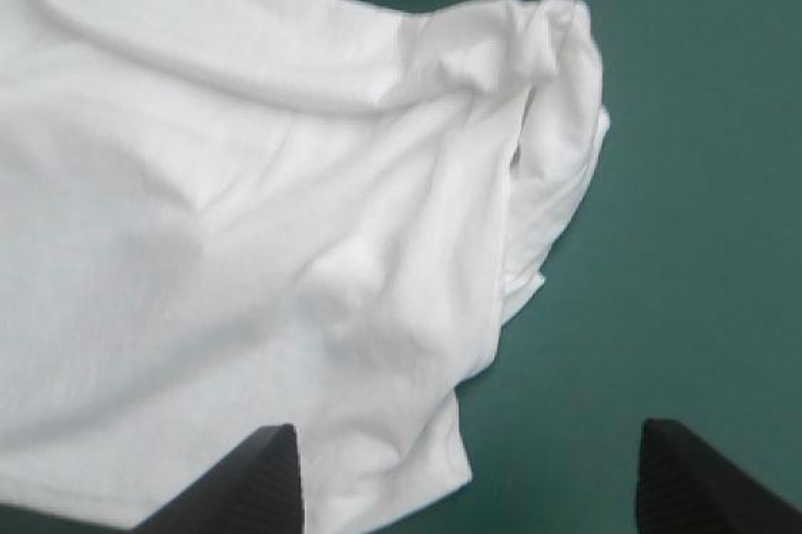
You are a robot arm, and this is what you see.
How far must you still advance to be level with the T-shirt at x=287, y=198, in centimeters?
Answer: Close to 25.0 centimeters.
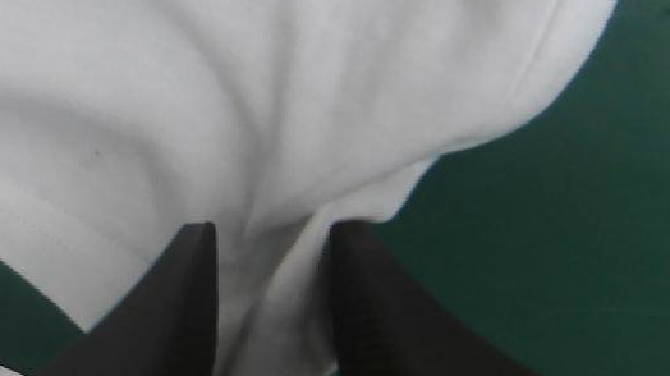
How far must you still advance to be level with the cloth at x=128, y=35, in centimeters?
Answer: Close to 3.5 centimeters.
